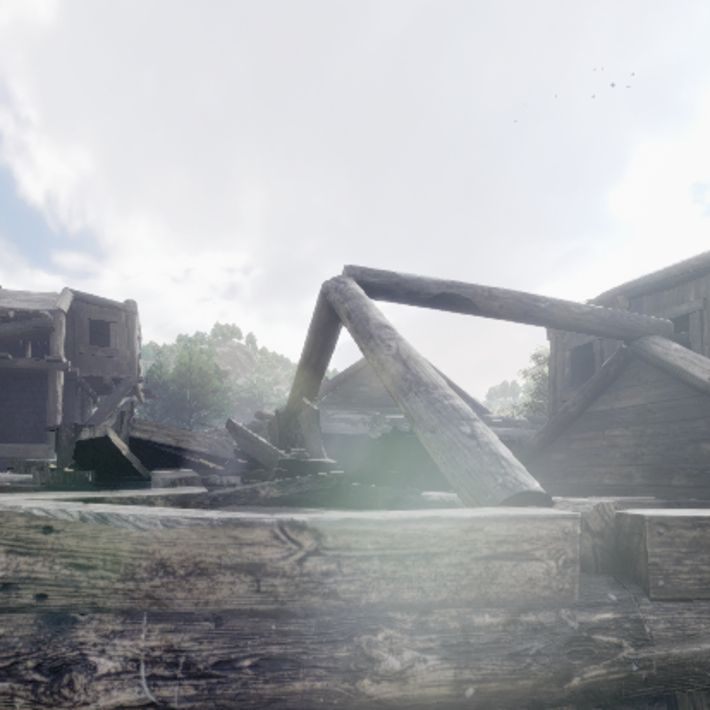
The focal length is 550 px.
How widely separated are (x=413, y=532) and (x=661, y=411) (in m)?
7.06

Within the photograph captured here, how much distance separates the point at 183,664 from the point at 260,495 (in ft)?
6.82

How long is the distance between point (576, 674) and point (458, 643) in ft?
1.92

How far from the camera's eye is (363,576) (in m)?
2.28

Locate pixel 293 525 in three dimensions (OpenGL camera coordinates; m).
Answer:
(-0.27, -0.72, -2.24)

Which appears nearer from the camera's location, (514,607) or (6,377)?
(514,607)

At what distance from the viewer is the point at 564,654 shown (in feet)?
7.83

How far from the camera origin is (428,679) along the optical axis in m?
2.17

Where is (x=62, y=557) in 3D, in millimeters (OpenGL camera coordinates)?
(-1133, -787, -1970)

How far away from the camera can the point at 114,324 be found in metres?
19.8

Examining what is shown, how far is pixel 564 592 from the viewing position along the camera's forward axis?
8.42 ft

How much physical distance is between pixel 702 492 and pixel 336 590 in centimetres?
681

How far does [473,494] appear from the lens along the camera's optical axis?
332cm

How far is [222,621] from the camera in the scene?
2.05 meters

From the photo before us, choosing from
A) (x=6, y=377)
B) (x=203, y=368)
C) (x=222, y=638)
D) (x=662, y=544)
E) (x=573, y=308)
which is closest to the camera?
(x=222, y=638)

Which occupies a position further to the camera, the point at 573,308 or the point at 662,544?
the point at 573,308

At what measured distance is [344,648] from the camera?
211 cm

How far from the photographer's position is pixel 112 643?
6.17 ft

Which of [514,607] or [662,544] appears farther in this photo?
[662,544]

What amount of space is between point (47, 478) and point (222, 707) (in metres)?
2.49

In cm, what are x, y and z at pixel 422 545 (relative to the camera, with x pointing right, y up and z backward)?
(29, -86, -240)

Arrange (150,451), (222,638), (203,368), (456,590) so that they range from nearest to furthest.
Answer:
(222,638), (456,590), (150,451), (203,368)

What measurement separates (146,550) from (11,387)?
19.5 metres
